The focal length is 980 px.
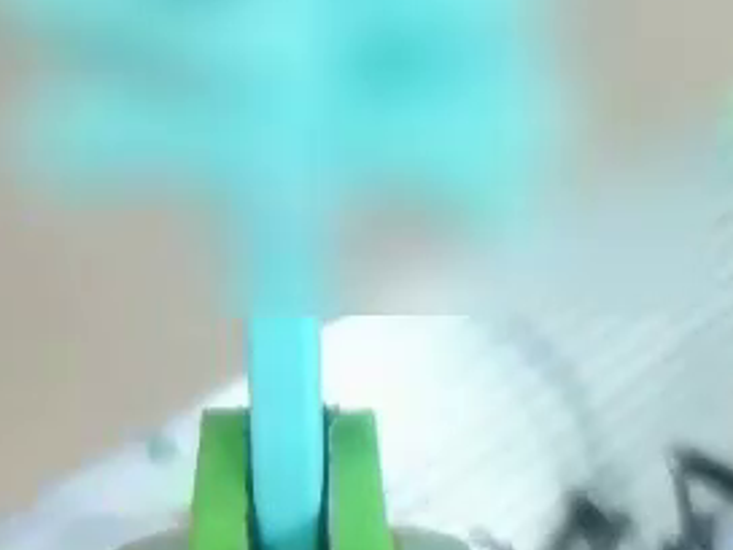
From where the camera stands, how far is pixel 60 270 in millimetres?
430

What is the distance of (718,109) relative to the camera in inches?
23.68

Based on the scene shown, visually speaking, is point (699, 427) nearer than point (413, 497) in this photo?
No

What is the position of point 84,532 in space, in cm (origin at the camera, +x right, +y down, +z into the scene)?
(-18.2, 17.1, 61.0)

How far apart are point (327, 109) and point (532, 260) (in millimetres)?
651

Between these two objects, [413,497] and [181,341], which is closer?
[181,341]

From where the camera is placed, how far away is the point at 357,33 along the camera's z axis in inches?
4.07

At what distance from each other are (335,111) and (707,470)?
2.220ft

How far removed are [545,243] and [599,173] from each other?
0.594ft

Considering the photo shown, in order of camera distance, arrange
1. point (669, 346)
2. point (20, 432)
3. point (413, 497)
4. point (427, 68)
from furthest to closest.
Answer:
point (669, 346), point (413, 497), point (20, 432), point (427, 68)

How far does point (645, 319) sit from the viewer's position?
817mm

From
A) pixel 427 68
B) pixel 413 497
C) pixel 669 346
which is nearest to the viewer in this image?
pixel 427 68

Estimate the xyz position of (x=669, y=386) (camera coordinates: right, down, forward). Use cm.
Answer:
(27.4, 10.2, 85.4)

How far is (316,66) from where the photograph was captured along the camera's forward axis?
0.103 metres

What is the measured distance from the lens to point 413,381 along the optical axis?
717 millimetres

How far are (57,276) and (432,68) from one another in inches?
13.99

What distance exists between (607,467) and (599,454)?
0.020 metres

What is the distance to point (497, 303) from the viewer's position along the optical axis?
0.735 metres

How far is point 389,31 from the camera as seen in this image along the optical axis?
104mm

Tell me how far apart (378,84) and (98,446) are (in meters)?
0.391

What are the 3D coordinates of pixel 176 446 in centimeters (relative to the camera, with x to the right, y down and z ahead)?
(-12.6, 11.5, 64.0)

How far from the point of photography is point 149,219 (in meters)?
0.444
